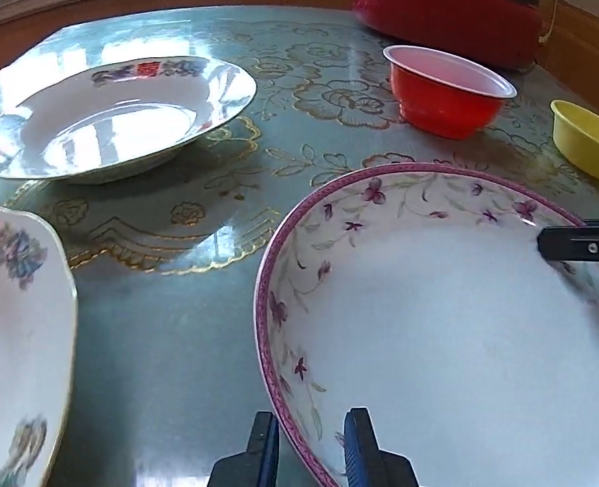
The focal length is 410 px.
**how far away is the yellow bowl at (x=594, y=142) from the camera in this shot
Use centimetres. Leave out the unit.**
30

**What's the spatial distance between the red lidded pot at (x=453, y=8) and the red bowl at (x=445, y=89)? Use centimetres. Leave out the unit.**
34

**How far is the red bowl at (x=445, y=89) from where the picture was taken? Use centimetres. Leave out the unit.**
28

